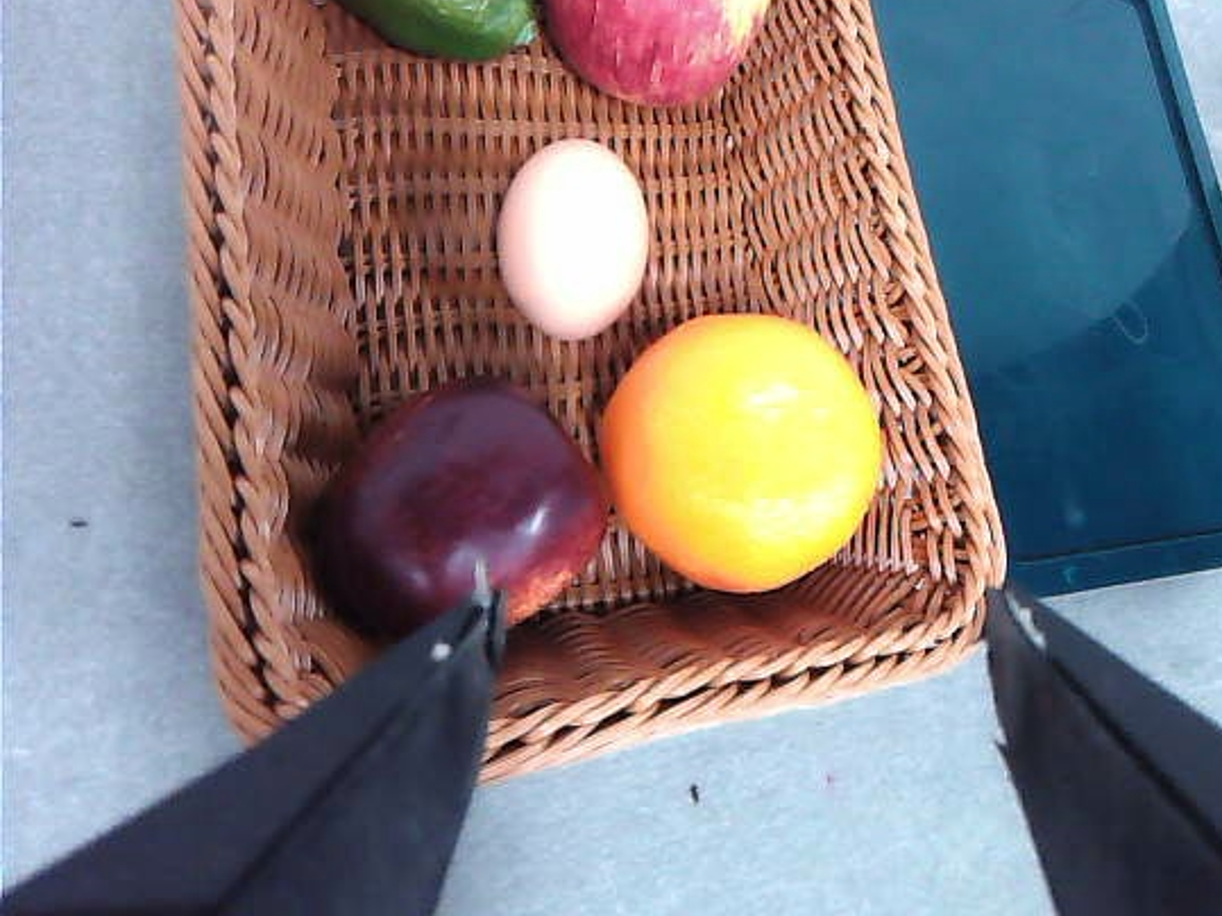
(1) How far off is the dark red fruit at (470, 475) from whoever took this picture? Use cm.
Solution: Approximately 23.8cm.
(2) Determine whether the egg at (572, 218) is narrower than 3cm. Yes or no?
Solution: No.
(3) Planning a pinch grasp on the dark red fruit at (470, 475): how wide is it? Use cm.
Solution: Approximately 6.4cm.
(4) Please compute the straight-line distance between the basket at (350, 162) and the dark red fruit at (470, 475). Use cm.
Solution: Approximately 12.8cm.
